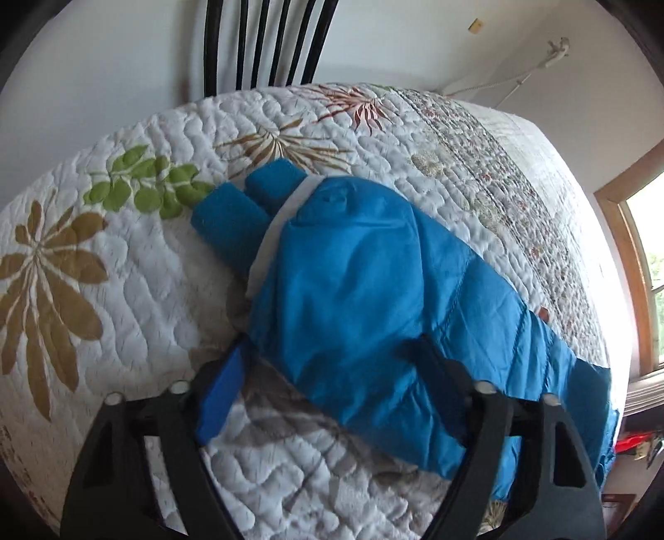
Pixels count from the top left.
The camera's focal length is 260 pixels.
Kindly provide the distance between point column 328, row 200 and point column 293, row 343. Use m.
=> 0.066 meters
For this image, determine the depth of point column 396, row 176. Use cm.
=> 17.7 centimeters
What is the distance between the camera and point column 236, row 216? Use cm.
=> 11.6 centimeters
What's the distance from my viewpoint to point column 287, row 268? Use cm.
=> 9.9 centimeters
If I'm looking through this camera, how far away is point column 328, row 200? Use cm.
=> 11.6 centimeters
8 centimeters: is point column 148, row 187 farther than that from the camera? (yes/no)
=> Yes
